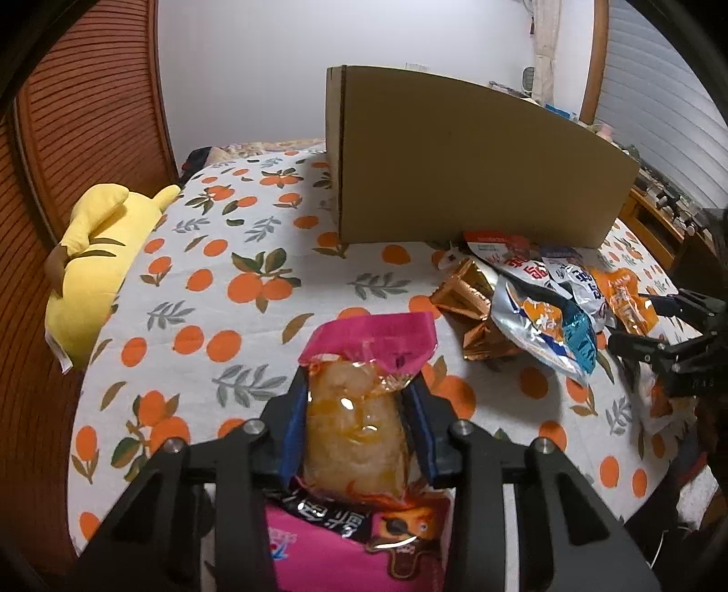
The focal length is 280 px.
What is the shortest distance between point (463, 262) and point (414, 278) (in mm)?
34

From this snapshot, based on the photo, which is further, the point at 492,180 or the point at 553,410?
the point at 492,180

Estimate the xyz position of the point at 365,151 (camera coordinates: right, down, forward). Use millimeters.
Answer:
(2, -88, 146)

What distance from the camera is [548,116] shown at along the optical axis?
0.125 m

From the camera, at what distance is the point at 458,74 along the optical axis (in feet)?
5.059

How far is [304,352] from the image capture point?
113 mm

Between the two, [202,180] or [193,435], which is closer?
[193,435]

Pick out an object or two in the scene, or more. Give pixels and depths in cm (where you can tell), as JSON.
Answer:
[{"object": "bedsheet", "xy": [219, 291], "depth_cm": 16.3}, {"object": "plush toy", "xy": [96, 265]}, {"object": "cardboard box", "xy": [477, 164], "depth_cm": 15.8}]

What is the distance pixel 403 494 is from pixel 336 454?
0.028 m

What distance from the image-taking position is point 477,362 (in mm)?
140

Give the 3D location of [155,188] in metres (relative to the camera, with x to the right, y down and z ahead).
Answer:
(-0.769, -0.426, 0.768)

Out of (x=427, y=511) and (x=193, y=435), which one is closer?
(x=427, y=511)

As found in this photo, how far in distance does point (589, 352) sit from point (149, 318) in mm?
278

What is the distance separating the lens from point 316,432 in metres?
0.088

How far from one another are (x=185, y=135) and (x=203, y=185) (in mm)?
1968

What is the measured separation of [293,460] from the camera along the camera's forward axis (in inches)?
2.90

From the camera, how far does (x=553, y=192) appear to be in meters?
0.178

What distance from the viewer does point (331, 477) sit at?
0.263 feet
